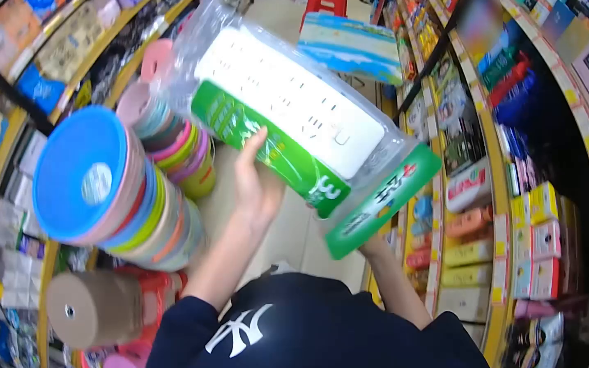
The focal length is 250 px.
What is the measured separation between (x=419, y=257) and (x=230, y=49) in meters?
0.860

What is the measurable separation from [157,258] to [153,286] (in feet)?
0.865

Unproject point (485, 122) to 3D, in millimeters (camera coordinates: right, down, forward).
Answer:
(492, -168, 496)

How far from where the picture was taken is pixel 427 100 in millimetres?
856

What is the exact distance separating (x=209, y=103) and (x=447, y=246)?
69.1 cm

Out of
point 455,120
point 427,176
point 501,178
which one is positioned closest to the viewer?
point 427,176

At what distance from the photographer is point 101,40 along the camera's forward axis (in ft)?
2.123

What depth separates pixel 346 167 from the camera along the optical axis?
275 mm

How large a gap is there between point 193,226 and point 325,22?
140.0cm

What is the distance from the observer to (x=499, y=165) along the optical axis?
0.438 meters

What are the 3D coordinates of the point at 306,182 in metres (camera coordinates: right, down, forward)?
(0.013, -0.002, 0.278)

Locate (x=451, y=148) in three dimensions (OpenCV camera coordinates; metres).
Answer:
(0.513, -0.124, 0.698)

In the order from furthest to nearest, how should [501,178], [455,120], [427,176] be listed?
[455,120] > [501,178] > [427,176]

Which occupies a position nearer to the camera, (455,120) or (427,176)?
(427,176)

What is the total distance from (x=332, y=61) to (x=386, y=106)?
574 millimetres

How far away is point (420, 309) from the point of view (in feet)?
1.137

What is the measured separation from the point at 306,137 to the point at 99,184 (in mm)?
615

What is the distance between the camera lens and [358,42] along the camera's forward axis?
130.5cm

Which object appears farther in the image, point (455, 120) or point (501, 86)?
point (455, 120)

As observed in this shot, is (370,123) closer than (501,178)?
Yes

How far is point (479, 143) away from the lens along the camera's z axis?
635 mm

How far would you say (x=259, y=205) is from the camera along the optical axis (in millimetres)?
288

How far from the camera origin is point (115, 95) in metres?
0.839
